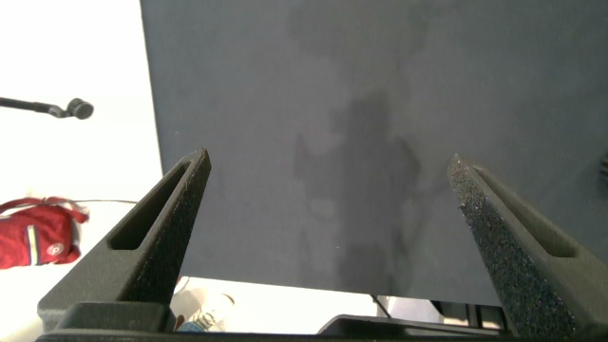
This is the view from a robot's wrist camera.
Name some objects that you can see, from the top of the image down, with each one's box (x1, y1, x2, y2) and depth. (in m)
1. black object: [0, 98, 94, 120], 1.245 m
2. black object: [38, 151, 608, 342], 0.071 m
3. black object: [599, 154, 608, 182], 0.293 m

